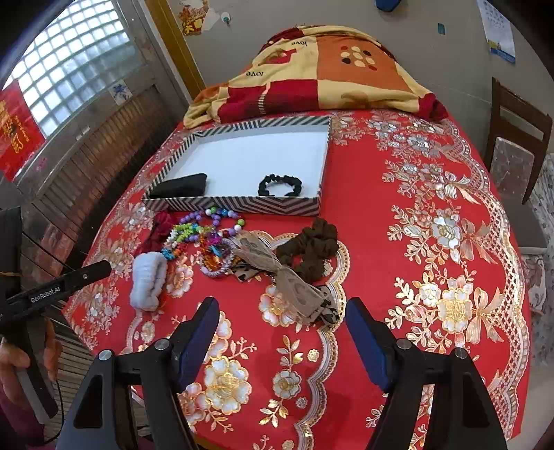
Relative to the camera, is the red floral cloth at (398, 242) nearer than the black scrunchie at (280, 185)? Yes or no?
Yes.
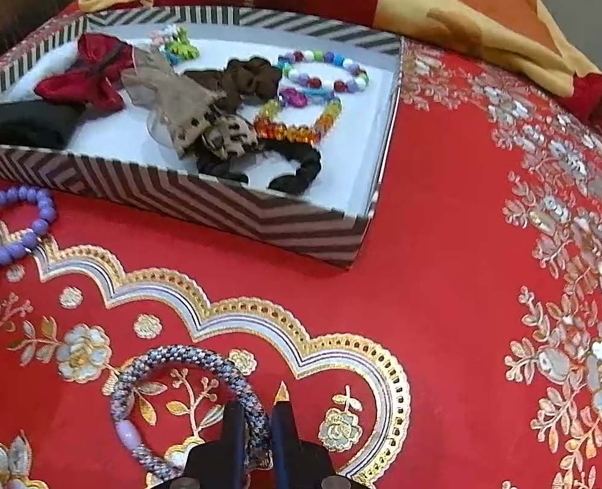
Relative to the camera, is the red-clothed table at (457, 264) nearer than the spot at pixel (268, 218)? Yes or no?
No.
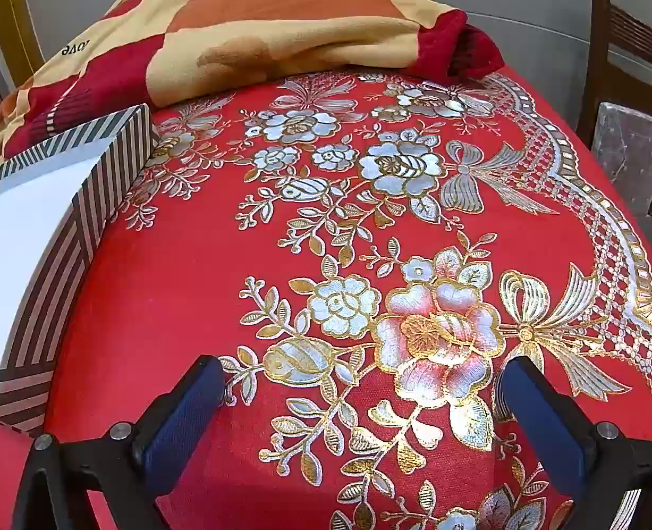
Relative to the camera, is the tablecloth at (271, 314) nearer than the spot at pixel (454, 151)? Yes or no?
Yes.
